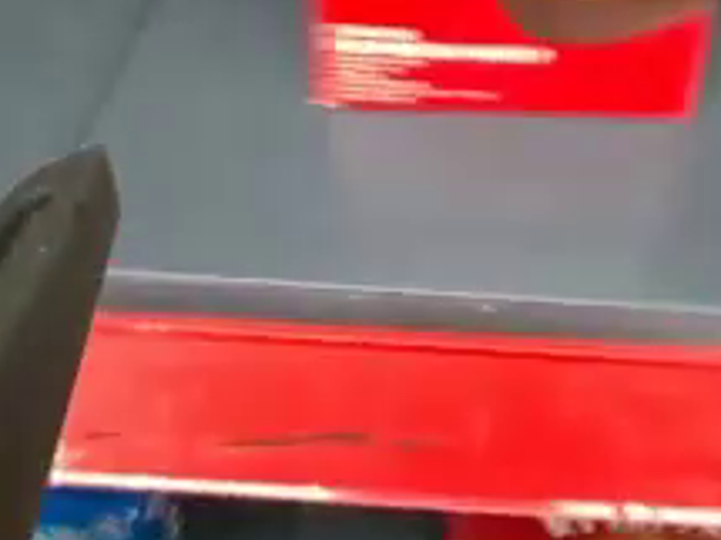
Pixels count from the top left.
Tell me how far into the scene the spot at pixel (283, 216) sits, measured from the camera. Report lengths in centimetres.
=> approx. 26 centimetres
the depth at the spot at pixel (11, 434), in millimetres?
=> approx. 98 millimetres
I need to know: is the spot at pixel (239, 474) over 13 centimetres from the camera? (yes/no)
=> yes
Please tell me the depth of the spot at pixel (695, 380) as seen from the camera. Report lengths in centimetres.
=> approx. 23 centimetres
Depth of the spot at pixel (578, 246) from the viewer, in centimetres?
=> approx. 25 centimetres
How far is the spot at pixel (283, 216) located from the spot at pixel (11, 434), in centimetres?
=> approx. 17 centimetres
